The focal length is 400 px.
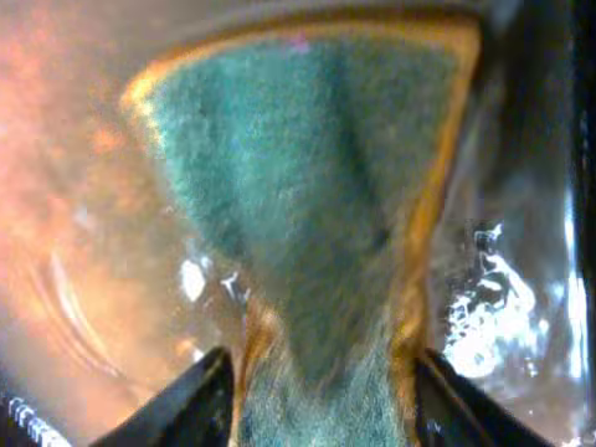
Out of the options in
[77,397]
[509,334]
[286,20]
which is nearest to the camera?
[286,20]

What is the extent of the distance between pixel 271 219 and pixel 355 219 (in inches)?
0.73

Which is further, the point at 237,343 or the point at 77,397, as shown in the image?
the point at 77,397

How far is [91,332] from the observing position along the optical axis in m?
0.118

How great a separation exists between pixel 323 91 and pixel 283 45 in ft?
0.036

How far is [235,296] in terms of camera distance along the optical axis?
99 mm

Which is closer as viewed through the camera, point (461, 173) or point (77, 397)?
point (461, 173)

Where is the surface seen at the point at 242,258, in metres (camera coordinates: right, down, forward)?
(-0.013, 0.008, 0.094)

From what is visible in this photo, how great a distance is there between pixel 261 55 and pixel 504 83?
45mm

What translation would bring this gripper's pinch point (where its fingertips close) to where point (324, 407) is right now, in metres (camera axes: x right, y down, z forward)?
(0.001, 0.010, 0.002)

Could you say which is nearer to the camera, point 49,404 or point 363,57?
point 363,57

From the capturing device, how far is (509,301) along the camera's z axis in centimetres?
9.0

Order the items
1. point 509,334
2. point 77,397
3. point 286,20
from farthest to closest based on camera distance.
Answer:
1. point 77,397
2. point 509,334
3. point 286,20

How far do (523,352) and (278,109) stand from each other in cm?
8.2

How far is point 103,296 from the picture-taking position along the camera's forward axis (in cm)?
11.1

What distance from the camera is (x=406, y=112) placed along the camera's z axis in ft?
0.249

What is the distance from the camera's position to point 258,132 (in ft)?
0.268

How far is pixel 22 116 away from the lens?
89mm

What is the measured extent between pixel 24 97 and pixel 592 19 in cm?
11.1

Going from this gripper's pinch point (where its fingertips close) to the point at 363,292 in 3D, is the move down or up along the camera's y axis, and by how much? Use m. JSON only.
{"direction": "up", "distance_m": 0.019}

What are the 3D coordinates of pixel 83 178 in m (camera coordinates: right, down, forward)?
(-0.049, -0.010, 0.095)

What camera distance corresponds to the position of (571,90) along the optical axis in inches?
2.75

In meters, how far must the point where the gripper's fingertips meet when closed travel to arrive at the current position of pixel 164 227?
0.050

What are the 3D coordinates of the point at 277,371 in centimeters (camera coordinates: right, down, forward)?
(-0.5, 3.6, 9.8)

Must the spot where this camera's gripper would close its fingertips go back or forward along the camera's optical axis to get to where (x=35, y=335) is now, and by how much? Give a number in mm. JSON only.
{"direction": "forward", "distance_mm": 27}

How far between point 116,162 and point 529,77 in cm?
8.6

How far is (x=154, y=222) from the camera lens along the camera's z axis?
0.314 feet
